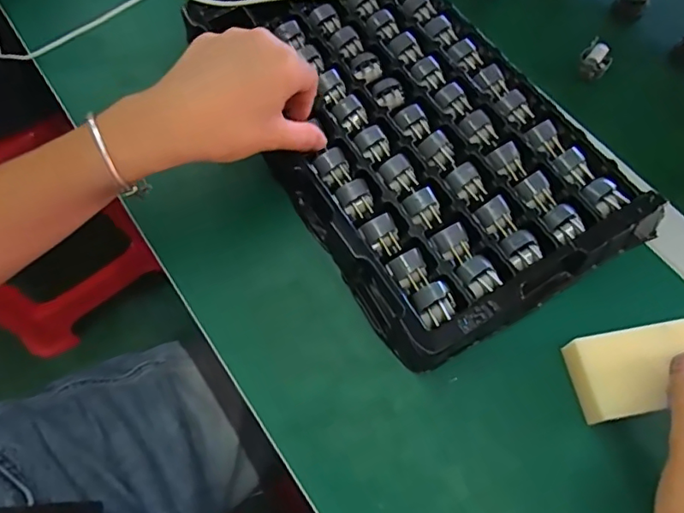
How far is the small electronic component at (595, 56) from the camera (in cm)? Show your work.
Opposite edges: (609, 46), (581, 76)
Physical size ≈ 3.6 cm
Size in the image = sqrt((609 - 581)^2 + (76 - 46)^2) = 41 px
Focal length ≈ 530 px
Depth = focal length * physical size / size in the image = 530 * 3.6 / 41 = 46.5 cm
